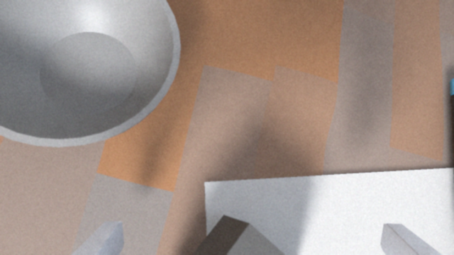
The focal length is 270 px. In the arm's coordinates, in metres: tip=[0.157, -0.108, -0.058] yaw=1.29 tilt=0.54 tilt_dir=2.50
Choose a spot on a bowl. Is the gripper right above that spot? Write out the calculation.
Bowl: pixel (83, 67)
Spot straight below the gripper: (234, 225)
Error right in the image ≈ -0.082 m
Error up in the image ≈ 0.078 m
Image right, in the arm's axes = (cos(yaw), sin(yaw)) = (cos(1.29), sin(1.29)) = (0.277, 0.961)
Image up, in the arm's axes = (-sin(yaw), cos(yaw)) = (-0.961, 0.277)
Move = error right × image right + error up × image up = -0.082 × (0.277, 0.961) + 0.078 × (-0.961, 0.277) = (-0.098, -0.057) m
Target = tip + move = (0.157, -0.108) + (-0.098, -0.057) = (0.059, -0.165) m
Length of the move = √((-0.098)² + (-0.057)²) = 0.113 m
Lined up (within 0.02 m)? 0.113 ≥ 0.02, so no
